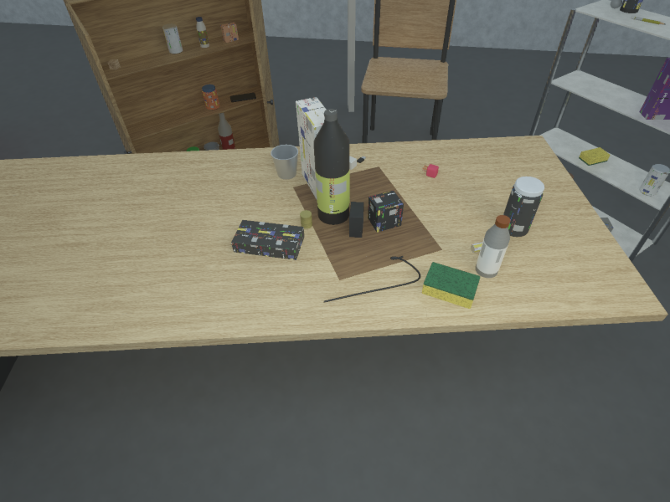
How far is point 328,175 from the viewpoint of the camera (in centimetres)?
109.6

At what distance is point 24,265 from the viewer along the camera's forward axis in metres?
1.131

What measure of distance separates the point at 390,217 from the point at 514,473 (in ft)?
3.063

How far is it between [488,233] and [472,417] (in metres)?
0.828

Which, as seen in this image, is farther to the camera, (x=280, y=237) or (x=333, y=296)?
(x=280, y=237)

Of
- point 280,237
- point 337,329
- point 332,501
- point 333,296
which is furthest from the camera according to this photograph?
point 332,501

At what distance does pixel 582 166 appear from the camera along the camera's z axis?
203.5 centimetres

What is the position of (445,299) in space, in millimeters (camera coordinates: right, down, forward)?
(253, 113, 1020)

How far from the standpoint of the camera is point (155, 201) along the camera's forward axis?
1.302 metres

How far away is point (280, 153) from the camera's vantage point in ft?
4.478

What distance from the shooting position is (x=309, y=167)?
126.4 centimetres

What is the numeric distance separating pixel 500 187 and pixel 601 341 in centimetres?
88.5

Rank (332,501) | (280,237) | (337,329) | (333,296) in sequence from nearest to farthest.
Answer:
1. (337,329)
2. (333,296)
3. (280,237)
4. (332,501)

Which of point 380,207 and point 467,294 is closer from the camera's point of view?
point 467,294

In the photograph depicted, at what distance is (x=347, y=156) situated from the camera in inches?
42.49

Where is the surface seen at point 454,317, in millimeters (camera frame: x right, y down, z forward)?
(267, 149, 993)

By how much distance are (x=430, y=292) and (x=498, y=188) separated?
0.479m

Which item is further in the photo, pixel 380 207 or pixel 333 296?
pixel 380 207

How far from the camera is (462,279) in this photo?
3.340 feet

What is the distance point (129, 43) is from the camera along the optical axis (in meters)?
2.113

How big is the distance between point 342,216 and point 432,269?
29.7cm

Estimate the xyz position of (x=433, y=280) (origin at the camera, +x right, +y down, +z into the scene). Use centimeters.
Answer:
(22.6, 6.8, 101.8)

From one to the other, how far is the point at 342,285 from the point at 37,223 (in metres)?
0.883
